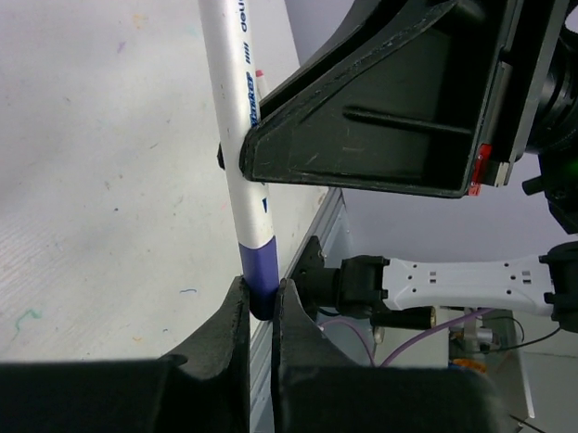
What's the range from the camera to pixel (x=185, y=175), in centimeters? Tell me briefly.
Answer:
From the lens, pixel (x=185, y=175) is about 36 centimeters away.
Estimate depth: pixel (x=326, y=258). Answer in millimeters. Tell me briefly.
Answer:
The distance from the camera to pixel (x=326, y=258) is 702 millimeters.
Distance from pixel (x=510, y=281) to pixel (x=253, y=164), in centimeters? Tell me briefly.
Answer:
As the crow flies, pixel (x=253, y=164) to pixel (x=510, y=281) is 45 centimeters.
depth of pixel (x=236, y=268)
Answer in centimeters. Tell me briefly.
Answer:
From the viewpoint of this photo, pixel (x=236, y=268) is 44 centimeters away.
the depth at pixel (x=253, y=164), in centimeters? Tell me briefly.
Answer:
In this image, the depth of pixel (x=253, y=164) is roughly 10 centimeters.
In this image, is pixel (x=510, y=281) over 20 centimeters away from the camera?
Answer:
yes
